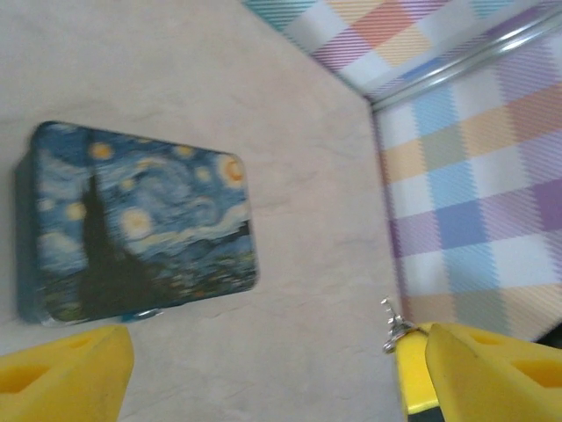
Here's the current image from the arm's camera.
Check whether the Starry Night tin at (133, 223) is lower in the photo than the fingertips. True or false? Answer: false
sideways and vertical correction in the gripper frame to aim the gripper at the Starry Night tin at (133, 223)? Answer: 101 mm left, then 41 mm down
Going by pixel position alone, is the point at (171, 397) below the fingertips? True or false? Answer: true
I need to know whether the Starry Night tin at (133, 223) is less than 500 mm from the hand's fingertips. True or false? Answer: true
